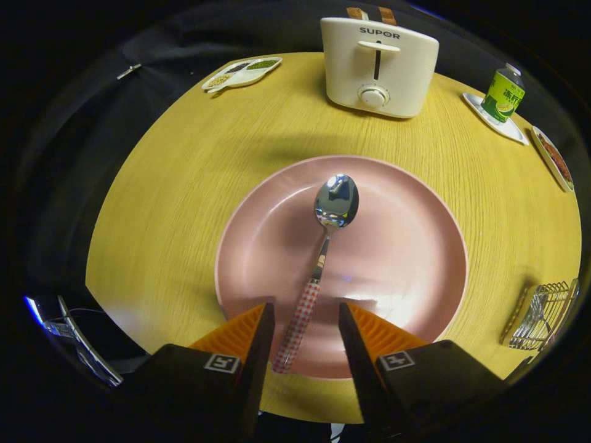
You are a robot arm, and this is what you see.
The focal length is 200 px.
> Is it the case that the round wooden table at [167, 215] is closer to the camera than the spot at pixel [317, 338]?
Nope
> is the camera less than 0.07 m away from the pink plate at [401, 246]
Nope
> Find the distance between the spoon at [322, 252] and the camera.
0.152 m
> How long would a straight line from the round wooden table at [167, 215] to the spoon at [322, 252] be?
0.183 m
